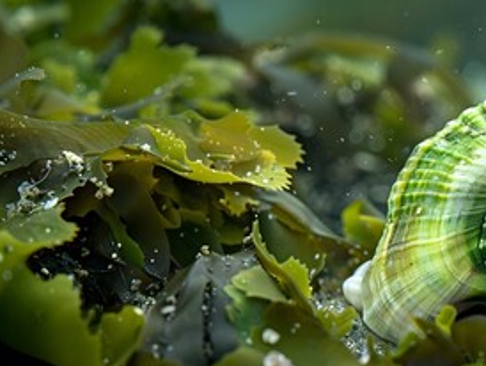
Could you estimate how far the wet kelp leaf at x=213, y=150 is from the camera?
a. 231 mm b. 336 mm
a
